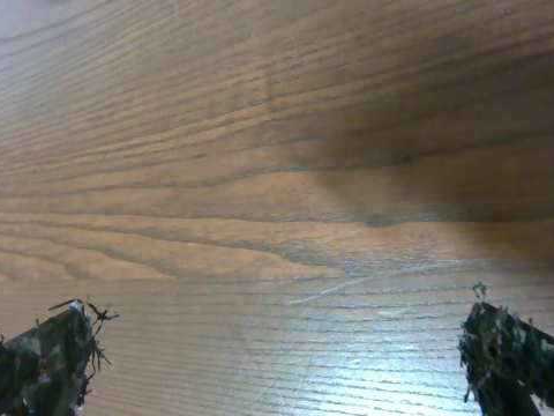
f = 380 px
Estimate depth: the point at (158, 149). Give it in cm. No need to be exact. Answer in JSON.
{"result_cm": 23}

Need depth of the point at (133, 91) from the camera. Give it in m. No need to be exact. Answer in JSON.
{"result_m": 0.25}

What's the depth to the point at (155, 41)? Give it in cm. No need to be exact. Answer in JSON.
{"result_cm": 24}

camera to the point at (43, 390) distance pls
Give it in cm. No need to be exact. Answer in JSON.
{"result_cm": 8}

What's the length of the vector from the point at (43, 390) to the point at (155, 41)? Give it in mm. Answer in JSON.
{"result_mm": 222}

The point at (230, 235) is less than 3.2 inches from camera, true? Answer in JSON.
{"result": false}

